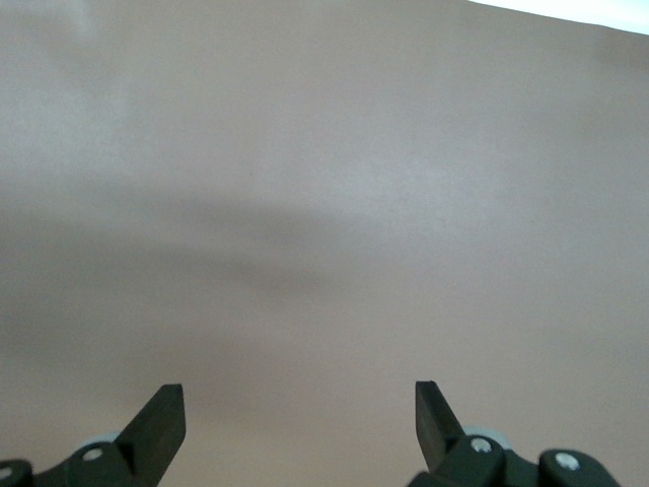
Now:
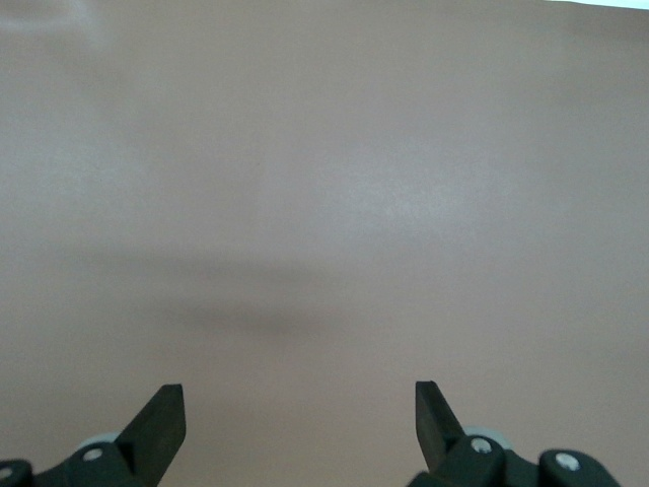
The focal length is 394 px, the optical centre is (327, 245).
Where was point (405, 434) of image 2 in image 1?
[379, 460]
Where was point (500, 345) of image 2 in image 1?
[484, 382]
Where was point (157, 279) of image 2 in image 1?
[138, 286]
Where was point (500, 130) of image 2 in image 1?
[510, 161]
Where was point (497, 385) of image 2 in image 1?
[477, 420]
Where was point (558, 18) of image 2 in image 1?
[587, 44]
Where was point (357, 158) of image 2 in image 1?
[355, 179]
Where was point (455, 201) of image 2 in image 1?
[454, 232]
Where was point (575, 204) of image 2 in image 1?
[579, 246]
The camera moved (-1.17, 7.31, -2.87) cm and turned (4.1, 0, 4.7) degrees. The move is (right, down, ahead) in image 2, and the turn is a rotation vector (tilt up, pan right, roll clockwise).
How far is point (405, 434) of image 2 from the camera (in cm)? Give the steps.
Same point in image 1: (379, 460)
Lens distortion: small
With the camera's turn undone = (379, 460) rotated by (-4.1, 0, -4.7) degrees = (401, 493)
Shift in y = 493 - 434 = 59 px
Pixels from centre = 493 - 245 = 248 px
Depth = (focal length · move down - pixels from centre · move ahead) / shift = (394 · 7.31 - 248 · (-2.87)) / 59 = (2880.14 - (-711.76)) / 59 = 3591.9 / 59 = 60.9 cm
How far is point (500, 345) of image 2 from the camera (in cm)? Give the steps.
Same point in image 1: (484, 382)
Lens distortion: small
With the camera's turn undone = (484, 382) rotated by (-4.1, 0, -4.7) degrees = (500, 401)
Shift in y = 401 - 345 = 56 px
Pixels from centre = 401 - 245 = 156 px
Depth = (focal length · move down - pixels from centre · move ahead) / shift = (394 · 7.31 - 156 · (-2.87)) / 56 = (2880.14 - (-447.72)) / 56 = 3327.86 / 56 = 59.4 cm
